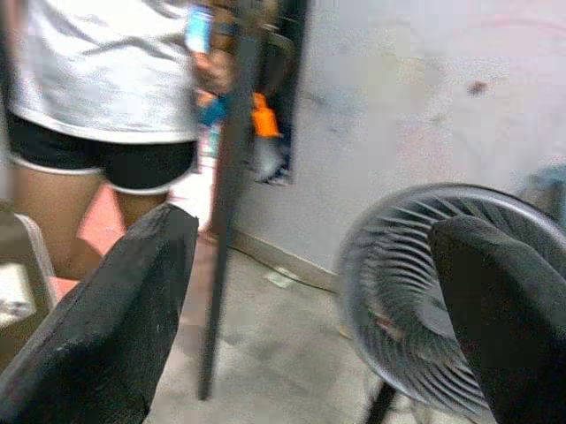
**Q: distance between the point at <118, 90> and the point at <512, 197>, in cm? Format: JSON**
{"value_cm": 64.4}

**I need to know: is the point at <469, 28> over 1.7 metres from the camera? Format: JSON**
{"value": false}

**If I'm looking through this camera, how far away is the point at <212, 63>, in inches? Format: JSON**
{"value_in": 24.0}

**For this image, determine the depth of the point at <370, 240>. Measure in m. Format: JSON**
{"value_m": 0.416}

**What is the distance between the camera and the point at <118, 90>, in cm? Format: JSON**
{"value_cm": 65.9}

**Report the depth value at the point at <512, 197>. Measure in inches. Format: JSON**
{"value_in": 13.9}

